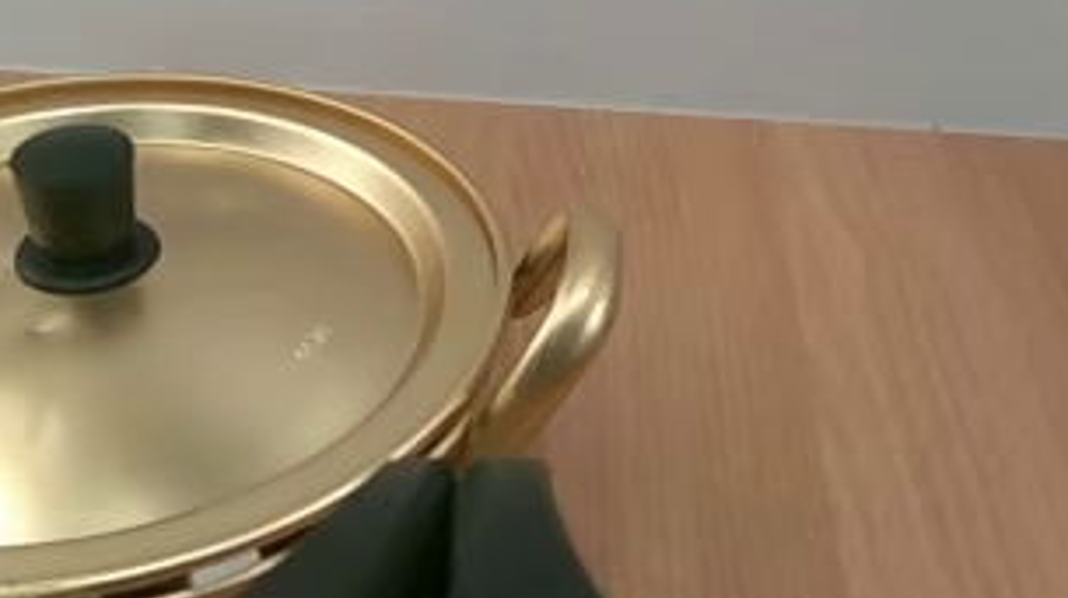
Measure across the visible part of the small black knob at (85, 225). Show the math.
Real size: about 3.0 cm
Edge pixels: (78, 123), (90, 291)
Apparent size = sqrt((90 - 78)^2 + (291 - 123)^2) = 168 px
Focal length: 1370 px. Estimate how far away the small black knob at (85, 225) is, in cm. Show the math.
Depth = focal length * real size / apparent size = 1370 * 3.0 / 168 = 24.5 cm
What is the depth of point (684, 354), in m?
0.380
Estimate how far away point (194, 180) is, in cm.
29.4
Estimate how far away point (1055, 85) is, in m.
0.498
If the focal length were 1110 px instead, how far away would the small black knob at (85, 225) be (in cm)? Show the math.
Depth = focal length * real size / apparent size = 1110 * 3.0 / 168 = 19.8 cm
